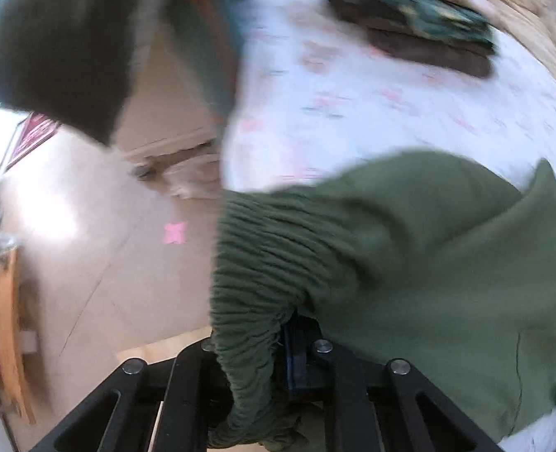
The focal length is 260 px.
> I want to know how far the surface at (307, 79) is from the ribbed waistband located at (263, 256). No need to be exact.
roughly 27cm
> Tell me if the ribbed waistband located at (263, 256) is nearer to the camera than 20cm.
yes
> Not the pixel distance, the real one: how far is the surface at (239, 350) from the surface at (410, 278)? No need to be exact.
Roughly 11cm.
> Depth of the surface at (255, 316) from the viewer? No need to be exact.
Estimated at 8cm.
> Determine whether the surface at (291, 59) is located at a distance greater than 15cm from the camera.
yes
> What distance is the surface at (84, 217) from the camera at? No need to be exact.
Its depth is about 76cm.
